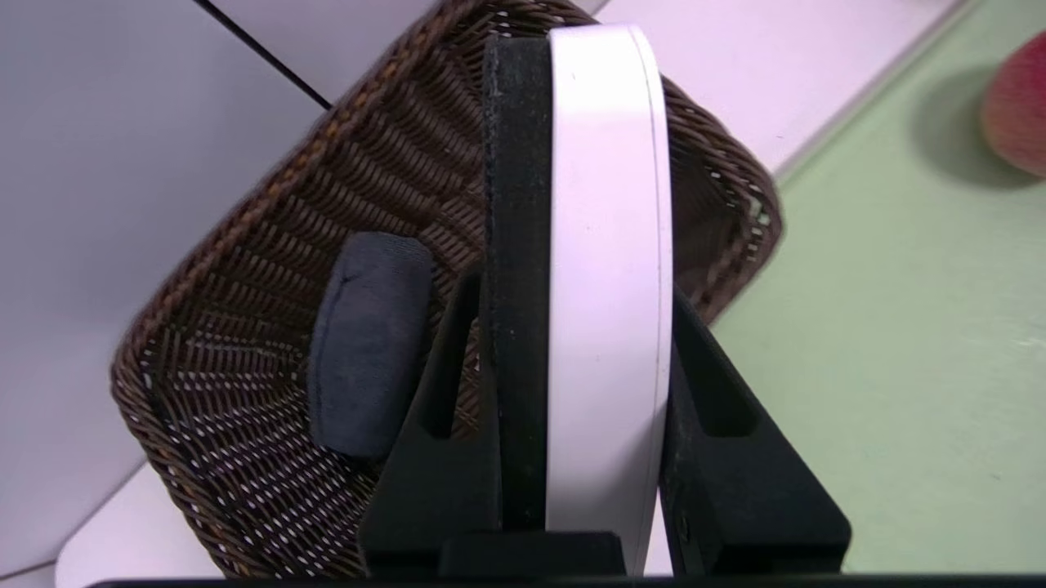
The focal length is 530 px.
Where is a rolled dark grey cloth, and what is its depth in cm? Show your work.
Position in the image: (368, 343)
Edge pixels: (344, 456), (395, 235)
Size in pixels = √((395 − 344)² + (456 − 235)²) = 227 px
Real size ≈ 12.3 cm
Distance from the camera = focal length × real size / size in pixels = 530 × 12.3 / 227 = 28.7 cm
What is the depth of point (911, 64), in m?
0.298
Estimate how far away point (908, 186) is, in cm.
29.0
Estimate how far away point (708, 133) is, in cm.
21.9
